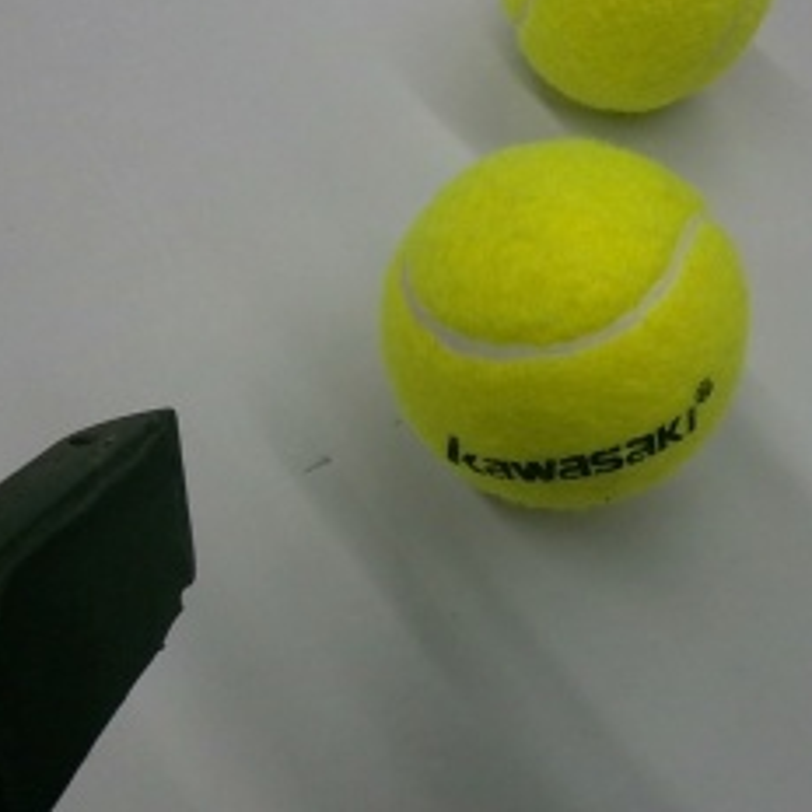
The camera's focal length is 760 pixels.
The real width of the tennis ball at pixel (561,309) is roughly 60 millimetres.
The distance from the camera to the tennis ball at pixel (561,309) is 110 millimetres.
